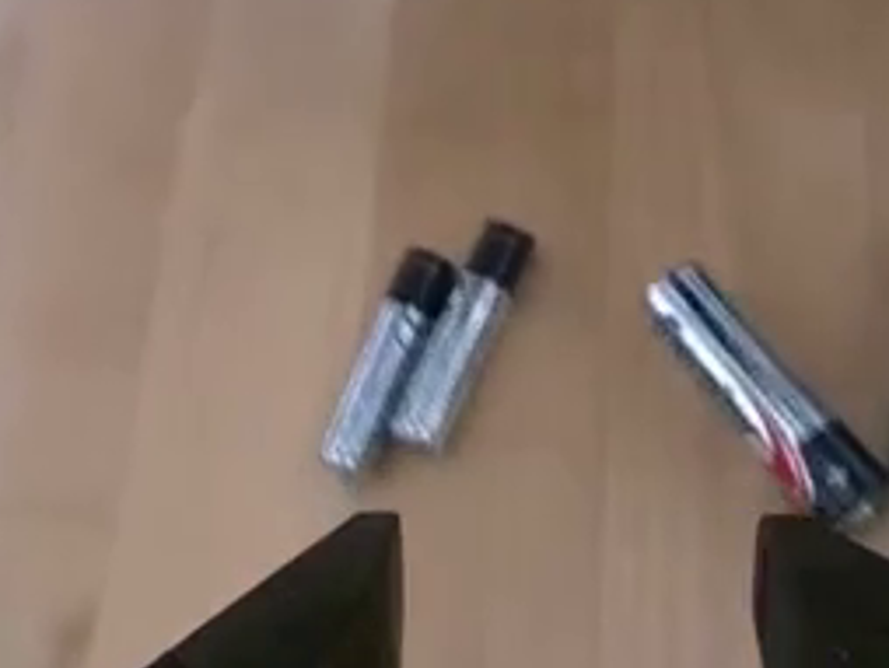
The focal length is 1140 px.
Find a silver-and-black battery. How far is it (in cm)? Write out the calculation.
Pixel: (827, 473)
Edge pixels: (651, 286), (867, 515)
Apparent size = √((867 - 651)² + (515 - 286)²) = 315 px
Physical size ≈ 5.0 cm
Distance from the camera = focal length · physical size / apparent size = 1140 · 5.0 / 315 = 18.1 cm
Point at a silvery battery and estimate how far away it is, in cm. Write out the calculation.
Pixel: (414, 299)
Edge pixels: (338, 469), (434, 255)
Apparent size = √((434 - 338)² + (469 - 255)²) = 235 px
Physical size ≈ 4.2 cm
Distance from the camera = focal length · physical size / apparent size = 1140 · 4.2 / 235 = 20.4 cm
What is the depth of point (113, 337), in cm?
23.0
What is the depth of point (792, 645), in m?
0.096
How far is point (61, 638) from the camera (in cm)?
20.7
